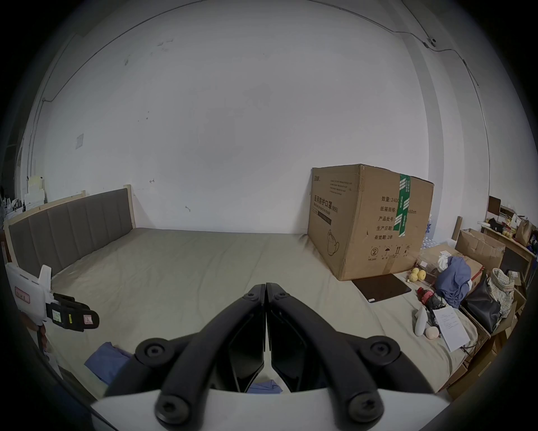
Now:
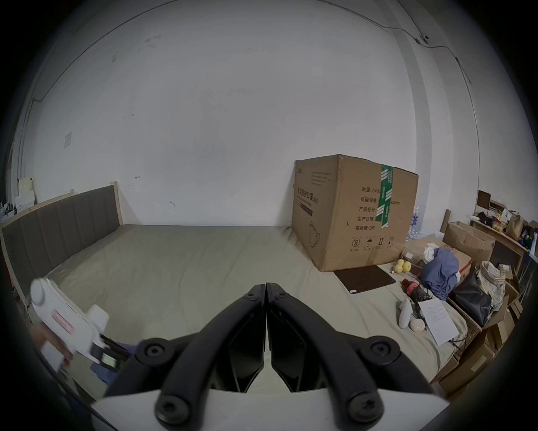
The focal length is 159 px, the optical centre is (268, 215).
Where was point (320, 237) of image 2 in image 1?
[340, 246]
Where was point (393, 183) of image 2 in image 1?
[410, 192]
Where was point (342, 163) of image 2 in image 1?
[363, 172]
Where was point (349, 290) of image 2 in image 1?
[367, 299]
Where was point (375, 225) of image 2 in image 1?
[393, 234]
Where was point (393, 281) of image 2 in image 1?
[409, 290]
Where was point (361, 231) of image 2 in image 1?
[379, 241]
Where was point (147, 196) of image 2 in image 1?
[161, 200]
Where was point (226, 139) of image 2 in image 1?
[243, 145]
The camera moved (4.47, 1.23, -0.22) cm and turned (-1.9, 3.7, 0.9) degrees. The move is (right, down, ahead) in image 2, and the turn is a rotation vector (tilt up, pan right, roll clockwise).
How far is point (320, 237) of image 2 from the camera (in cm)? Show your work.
Same point in image 1: (340, 246)
Lens distortion: small
Without the rotation = (340, 246) rotated by (1.9, -3.7, -0.9) degrees = (328, 239)
Parallax in x = 328 - 320 = 8 px, too small to triangulate
Estimated depth ≈ 68.3 cm
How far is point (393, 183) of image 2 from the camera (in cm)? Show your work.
Same point in image 1: (410, 192)
Lens distortion: too large to triangulate
Estimated depth ≈ 56.6 cm
